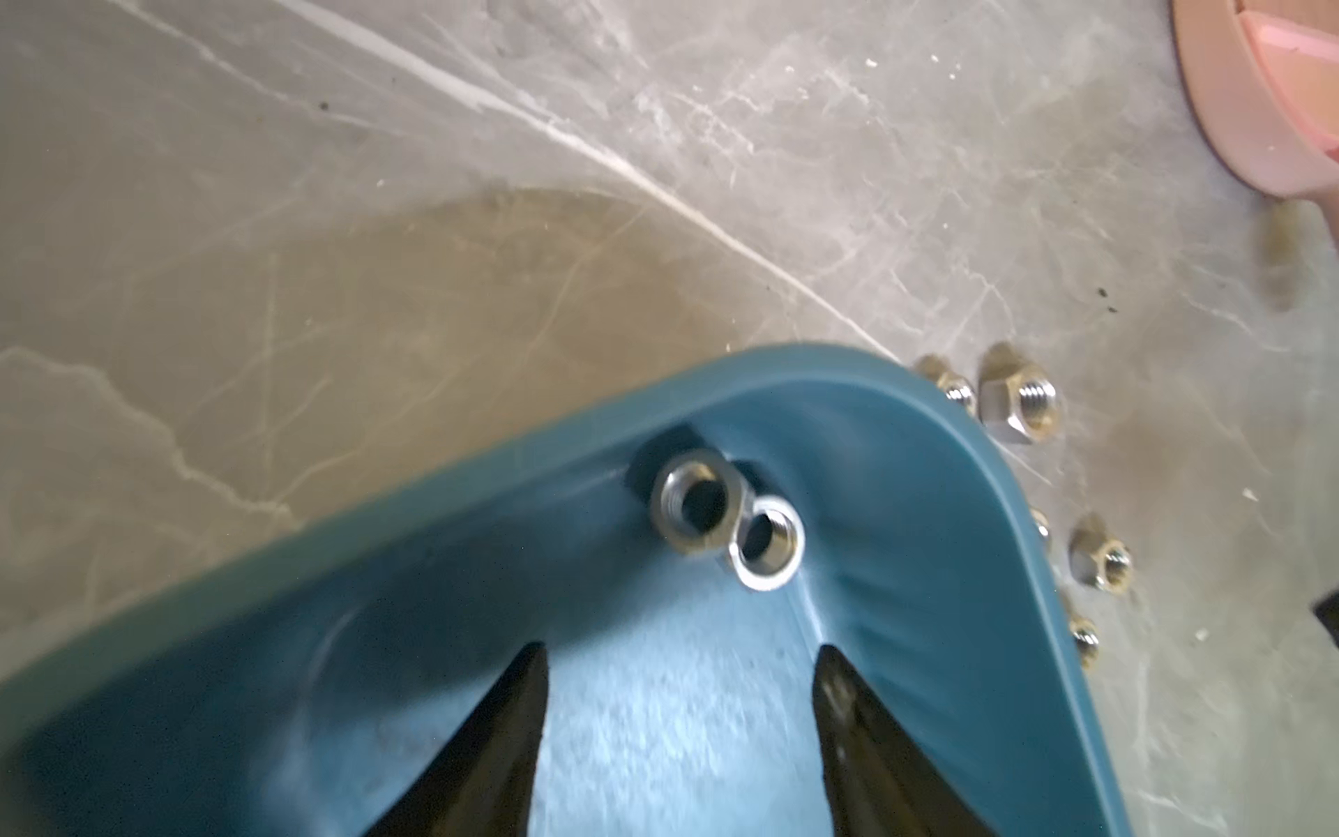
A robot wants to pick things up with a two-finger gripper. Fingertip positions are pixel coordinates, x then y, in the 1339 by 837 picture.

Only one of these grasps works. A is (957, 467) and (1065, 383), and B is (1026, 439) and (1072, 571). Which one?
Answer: A

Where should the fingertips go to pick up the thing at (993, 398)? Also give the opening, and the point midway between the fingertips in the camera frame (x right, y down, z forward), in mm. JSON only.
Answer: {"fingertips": [[1003, 334], [1011, 476]], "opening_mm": 48, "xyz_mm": [121, 0, 169]}

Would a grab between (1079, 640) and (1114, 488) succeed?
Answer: No

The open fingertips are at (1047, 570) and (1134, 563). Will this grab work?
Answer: Yes

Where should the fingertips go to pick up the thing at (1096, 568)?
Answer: [[1047, 501], [1136, 629]]

